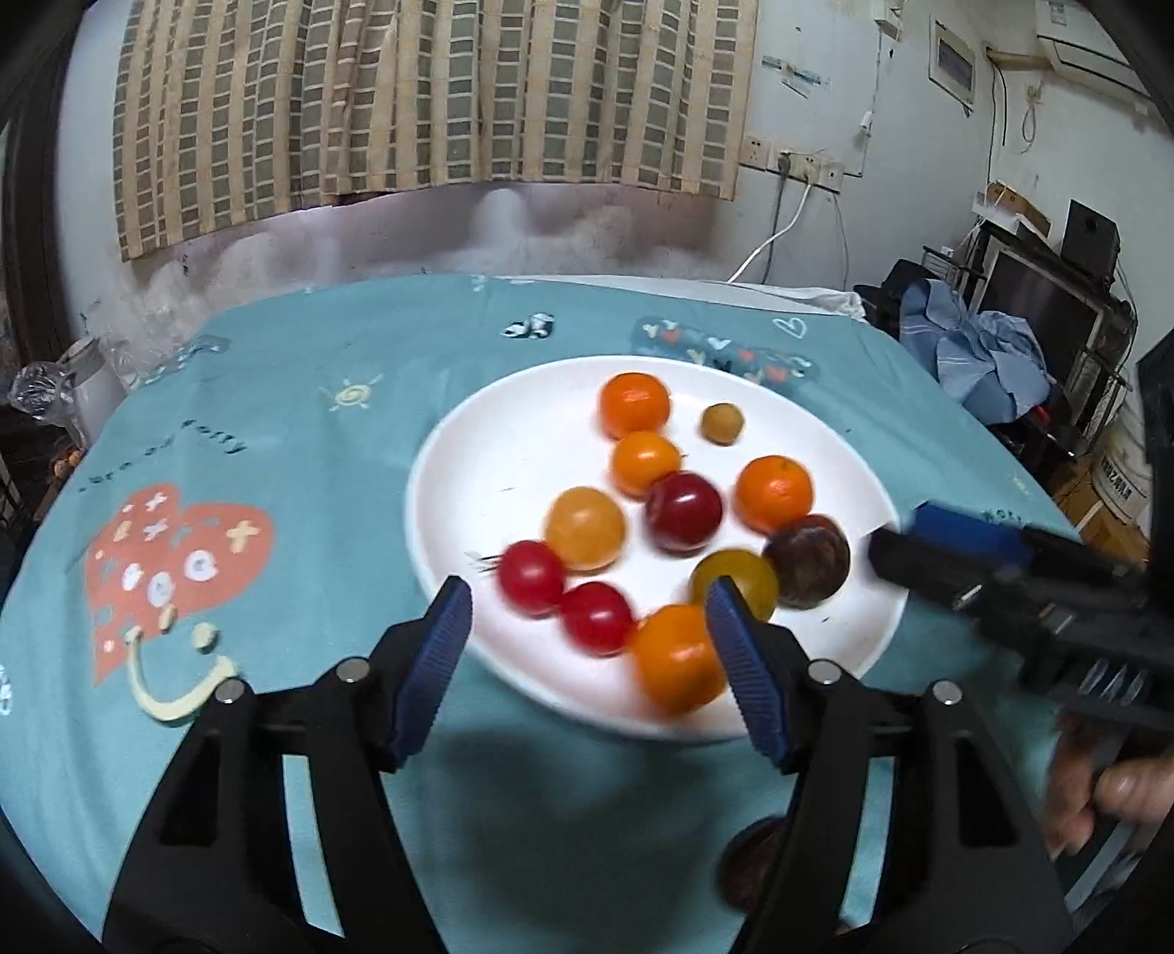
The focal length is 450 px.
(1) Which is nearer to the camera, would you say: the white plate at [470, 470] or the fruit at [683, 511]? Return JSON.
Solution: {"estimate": "fruit"}
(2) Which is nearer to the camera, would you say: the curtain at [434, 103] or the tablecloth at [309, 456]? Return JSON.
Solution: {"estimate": "tablecloth"}
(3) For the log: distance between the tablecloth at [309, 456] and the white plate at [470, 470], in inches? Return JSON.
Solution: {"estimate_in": 4.3}
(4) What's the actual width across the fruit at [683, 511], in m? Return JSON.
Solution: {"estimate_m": 0.038}
